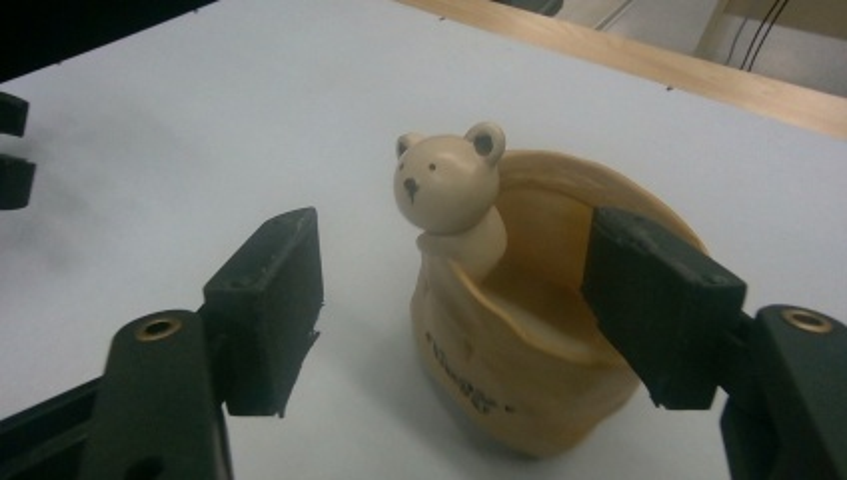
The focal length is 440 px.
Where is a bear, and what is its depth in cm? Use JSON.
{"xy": [446, 175], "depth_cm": 10.2}
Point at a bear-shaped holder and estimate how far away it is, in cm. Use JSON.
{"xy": [522, 361], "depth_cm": 10.5}
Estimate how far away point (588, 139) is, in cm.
27.3
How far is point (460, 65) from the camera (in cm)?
33.6
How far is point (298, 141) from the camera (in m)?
0.275
